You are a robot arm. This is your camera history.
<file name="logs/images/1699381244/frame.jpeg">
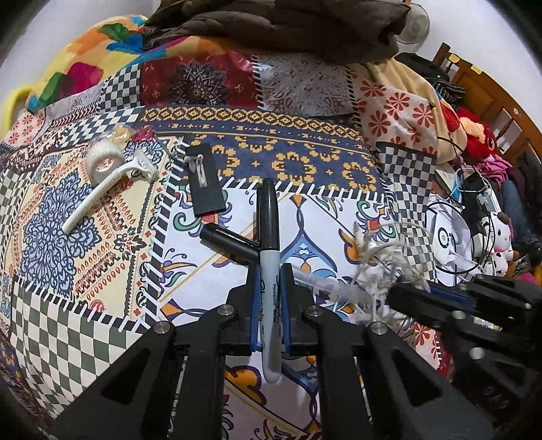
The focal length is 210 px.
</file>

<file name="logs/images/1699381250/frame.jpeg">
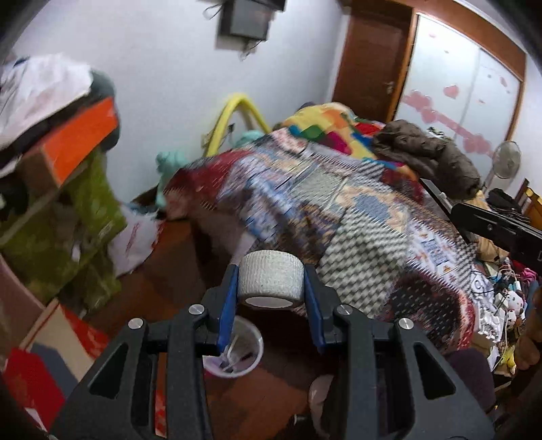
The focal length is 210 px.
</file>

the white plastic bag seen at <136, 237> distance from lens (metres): 0.742
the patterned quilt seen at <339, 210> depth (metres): 0.514
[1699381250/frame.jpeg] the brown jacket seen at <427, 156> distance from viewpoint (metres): 0.633
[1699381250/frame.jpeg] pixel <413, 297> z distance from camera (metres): 0.384
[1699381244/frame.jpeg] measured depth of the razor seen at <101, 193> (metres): 0.126
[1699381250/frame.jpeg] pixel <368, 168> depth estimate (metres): 0.751
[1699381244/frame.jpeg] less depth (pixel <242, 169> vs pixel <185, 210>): pixel <185, 210>
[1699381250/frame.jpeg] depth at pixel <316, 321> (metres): 0.076
